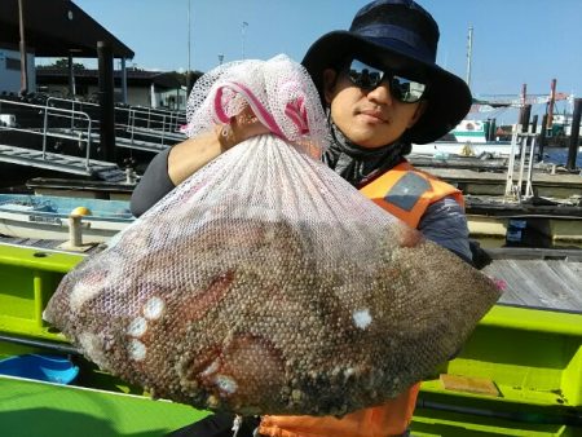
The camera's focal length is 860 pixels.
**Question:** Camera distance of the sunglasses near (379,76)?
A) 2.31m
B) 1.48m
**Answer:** B

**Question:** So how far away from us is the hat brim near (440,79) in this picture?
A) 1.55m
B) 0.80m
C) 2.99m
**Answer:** A

